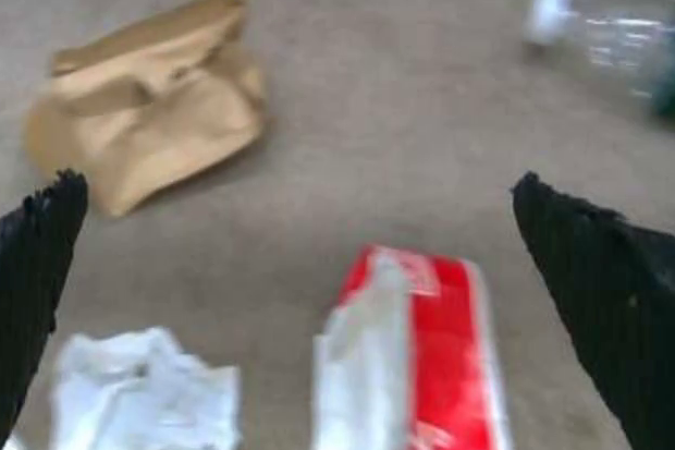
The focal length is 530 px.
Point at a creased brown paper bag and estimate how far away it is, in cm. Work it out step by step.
Position in the image: (147, 101)
Edge pixels: (29, 157), (259, 68)
Apparent span = √((259 − 29)² + (157 − 68)²) = 247 px
Physical span ≈ 16.7 cm
Depth = focal length × physical span ÷ apparent span = 530 × 16.7 ÷ 247 = 35.8 cm
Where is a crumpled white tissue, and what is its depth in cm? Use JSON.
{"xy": [118, 423], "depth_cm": 28.7}
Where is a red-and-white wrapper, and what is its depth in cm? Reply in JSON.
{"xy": [419, 397], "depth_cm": 26.8}
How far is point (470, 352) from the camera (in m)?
0.284
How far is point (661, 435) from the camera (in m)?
0.084
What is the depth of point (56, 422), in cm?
29.9
